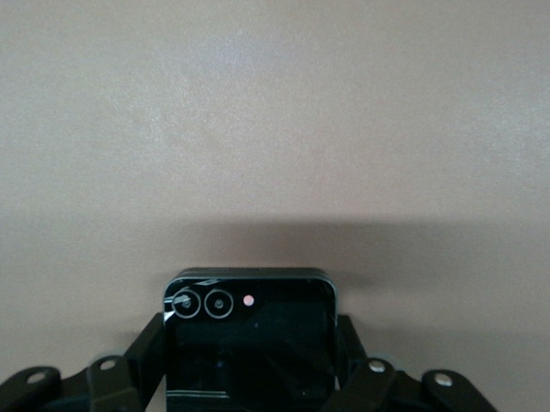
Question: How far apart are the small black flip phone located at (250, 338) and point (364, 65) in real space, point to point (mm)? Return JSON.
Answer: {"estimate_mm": 126}

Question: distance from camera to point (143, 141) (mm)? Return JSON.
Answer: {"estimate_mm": 146}

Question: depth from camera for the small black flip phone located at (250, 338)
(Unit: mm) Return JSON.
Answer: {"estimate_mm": 135}

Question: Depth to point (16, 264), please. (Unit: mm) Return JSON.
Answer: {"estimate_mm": 150}

